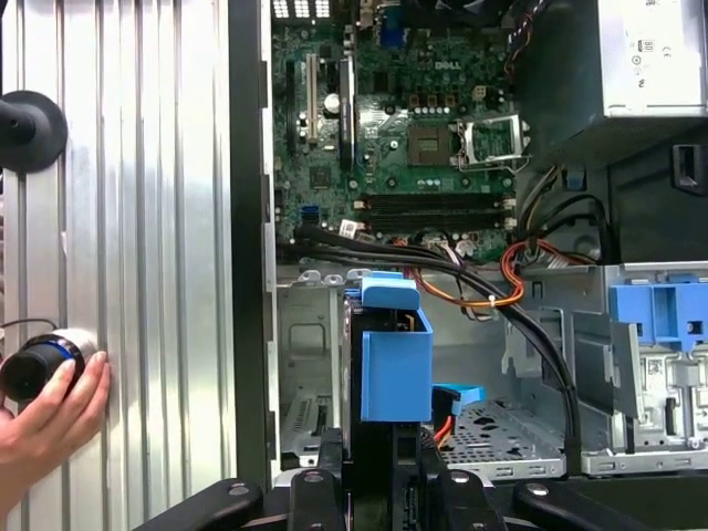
What's the depth to point 476,396?
[A] 51.6 centimetres
[B] 99.1 centimetres
[C] 26.9 centimetres
-> [C] 26.9 centimetres
how far away is point 335,58 from the camera in this shot
[A] 44.1 centimetres
[B] 22.5 centimetres
[C] 86.5 centimetres
-> [A] 44.1 centimetres
What is the true 3D distance from point 639,200 to point 476,396?
[A] 3.9 centimetres
[B] 28.3 centimetres
[C] 14.7 centimetres
[D] 7.6 centimetres
-> [B] 28.3 centimetres
how far away is point 335,58 from point 586,106
[A] 24.3 centimetres
[B] 51.0 centimetres
-> [A] 24.3 centimetres
From the camera, how far is point 586,106?
[A] 9.3 centimetres
[B] 14.1 centimetres
[C] 21.5 centimetres
[D] 32.7 centimetres
-> [D] 32.7 centimetres
What's the depth to point 281,222?
[A] 43.2 centimetres
[B] 128.5 centimetres
[C] 25.0 centimetres
[D] 74.5 centimetres
-> [A] 43.2 centimetres
Report the depth value at point 639,200.
[A] 72.7 centimetres
[B] 41.3 centimetres
[C] 128.1 centimetres
-> [B] 41.3 centimetres
Say whether point 302,414 is located less than 90 centimetres from the camera that shot this.
[A] Yes
[B] No
-> [A] Yes
